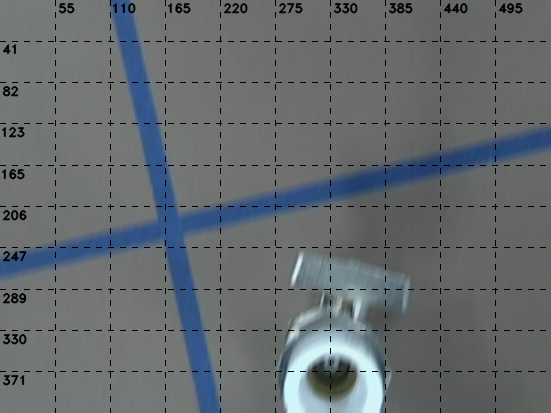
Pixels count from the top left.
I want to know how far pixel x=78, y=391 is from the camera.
~31.7 centimeters

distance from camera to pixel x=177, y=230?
~31.2 centimeters

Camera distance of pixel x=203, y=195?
~31.1 centimeters

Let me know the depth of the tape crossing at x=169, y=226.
~31.2 centimeters

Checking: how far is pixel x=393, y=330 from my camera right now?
~30.8 centimeters

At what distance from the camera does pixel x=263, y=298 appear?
~31.1 centimeters

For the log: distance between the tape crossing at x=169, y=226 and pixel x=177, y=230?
~0.4 centimeters

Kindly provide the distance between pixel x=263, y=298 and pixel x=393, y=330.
~6.7 centimeters

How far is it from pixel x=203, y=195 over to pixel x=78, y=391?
~11.5 centimeters

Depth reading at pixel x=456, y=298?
~30.5 centimeters

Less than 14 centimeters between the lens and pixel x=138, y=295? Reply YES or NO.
NO

